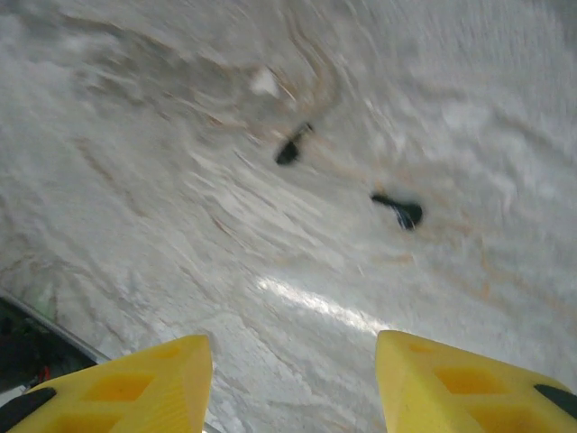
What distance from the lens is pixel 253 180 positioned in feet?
0.858

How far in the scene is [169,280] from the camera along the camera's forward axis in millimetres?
314

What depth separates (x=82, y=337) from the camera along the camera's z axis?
38.9 centimetres

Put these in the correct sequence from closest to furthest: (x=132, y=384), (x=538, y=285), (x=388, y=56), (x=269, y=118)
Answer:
(x=132, y=384) → (x=538, y=285) → (x=388, y=56) → (x=269, y=118)

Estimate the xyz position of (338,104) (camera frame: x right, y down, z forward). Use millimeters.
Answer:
(31, -72, 226)

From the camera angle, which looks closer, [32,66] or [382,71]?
[382,71]

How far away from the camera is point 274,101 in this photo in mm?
247

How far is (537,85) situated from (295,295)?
190 mm

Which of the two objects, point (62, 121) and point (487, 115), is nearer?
point (487, 115)

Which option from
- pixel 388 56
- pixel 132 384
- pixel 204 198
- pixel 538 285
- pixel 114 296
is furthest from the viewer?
pixel 114 296

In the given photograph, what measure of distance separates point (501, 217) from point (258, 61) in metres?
0.186

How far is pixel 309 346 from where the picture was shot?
25.4 cm

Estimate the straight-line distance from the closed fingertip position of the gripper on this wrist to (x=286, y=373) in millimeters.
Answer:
193

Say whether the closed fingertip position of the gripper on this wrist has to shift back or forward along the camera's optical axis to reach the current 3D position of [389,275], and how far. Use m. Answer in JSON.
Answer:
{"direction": "forward", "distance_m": 0.128}

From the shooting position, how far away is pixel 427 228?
0.208m

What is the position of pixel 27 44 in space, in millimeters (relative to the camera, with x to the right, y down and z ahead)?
(-284, -187, 378)

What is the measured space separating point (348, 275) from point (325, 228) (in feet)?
0.115

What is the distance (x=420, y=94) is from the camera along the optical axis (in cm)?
20.2

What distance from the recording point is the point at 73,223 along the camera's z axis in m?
0.373

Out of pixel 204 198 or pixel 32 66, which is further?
pixel 32 66

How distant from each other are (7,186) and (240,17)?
1.225ft

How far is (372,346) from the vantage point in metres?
0.232

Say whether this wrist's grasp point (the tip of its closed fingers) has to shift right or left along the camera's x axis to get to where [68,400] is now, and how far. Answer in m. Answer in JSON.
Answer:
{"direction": "left", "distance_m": 0.040}

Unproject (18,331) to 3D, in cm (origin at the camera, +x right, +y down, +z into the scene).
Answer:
(-32.2, 13.6, 41.4)

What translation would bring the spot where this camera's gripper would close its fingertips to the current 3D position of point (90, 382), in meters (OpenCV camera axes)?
(-0.039, -0.004, -0.026)

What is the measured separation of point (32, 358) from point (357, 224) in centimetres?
41.4

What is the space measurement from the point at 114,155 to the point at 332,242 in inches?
9.02
